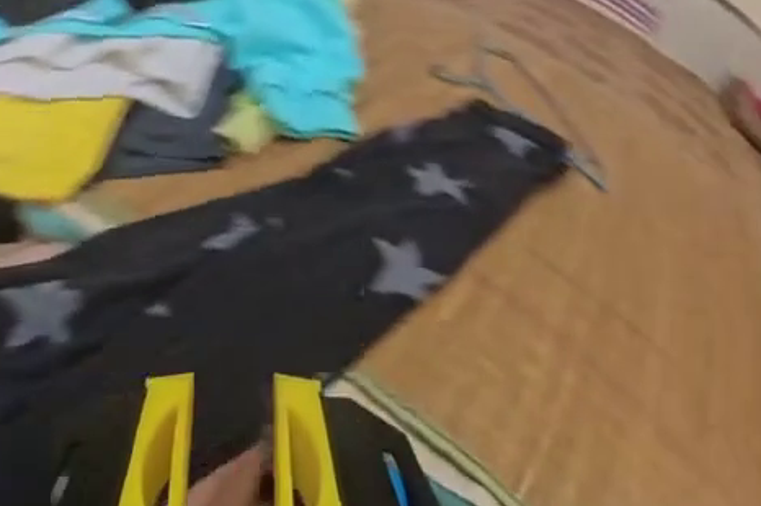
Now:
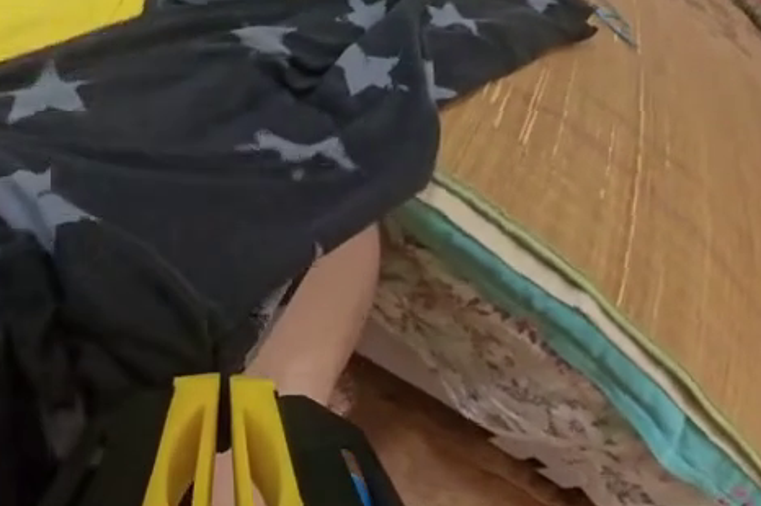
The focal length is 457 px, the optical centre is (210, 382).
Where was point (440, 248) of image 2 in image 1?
hidden
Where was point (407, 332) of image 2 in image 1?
hidden
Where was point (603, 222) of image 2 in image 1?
[520, 404]
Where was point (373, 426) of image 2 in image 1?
out of view
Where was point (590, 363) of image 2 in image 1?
out of view
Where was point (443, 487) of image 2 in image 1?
out of view
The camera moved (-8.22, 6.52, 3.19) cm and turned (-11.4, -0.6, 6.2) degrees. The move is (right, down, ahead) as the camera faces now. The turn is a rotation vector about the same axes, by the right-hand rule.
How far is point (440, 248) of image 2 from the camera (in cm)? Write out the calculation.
Same point in image 1: hidden, so can't triangulate
Depth by eye: about 34.1 cm
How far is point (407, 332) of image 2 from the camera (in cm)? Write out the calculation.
Same point in image 1: hidden, so can't triangulate
Depth by eye: about 55.2 cm
